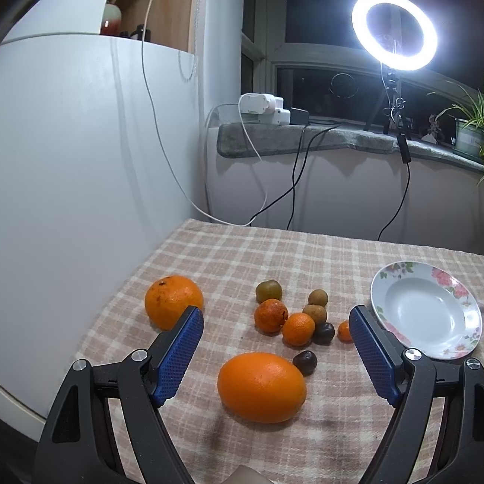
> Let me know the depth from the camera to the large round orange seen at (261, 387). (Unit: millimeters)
147
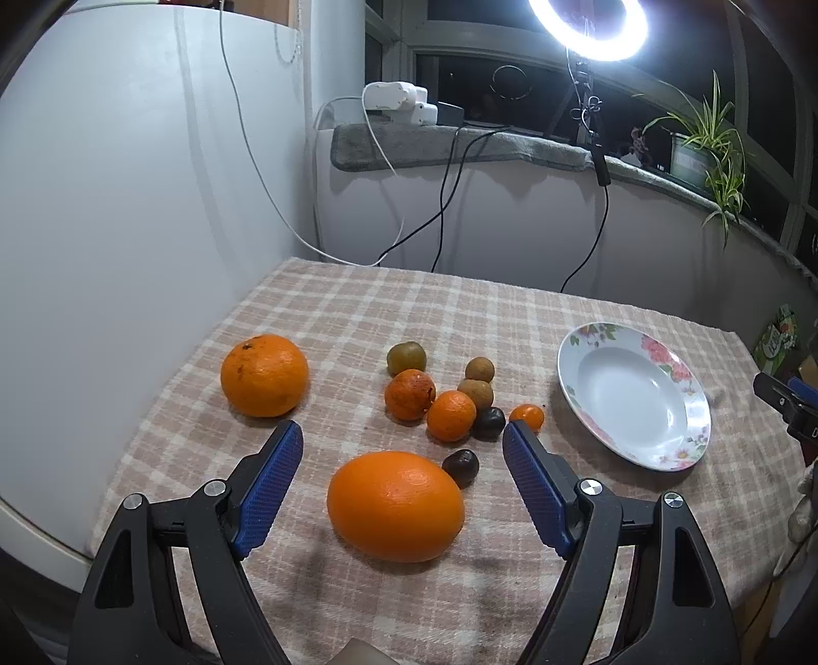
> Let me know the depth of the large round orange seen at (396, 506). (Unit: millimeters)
133
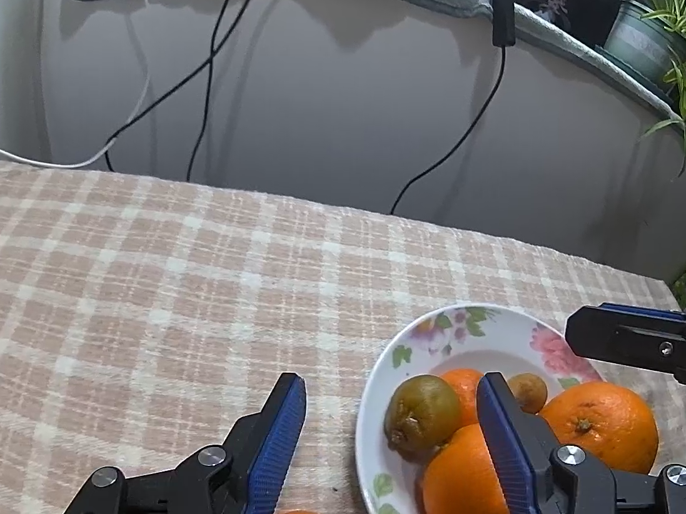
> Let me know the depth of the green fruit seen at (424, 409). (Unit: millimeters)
153
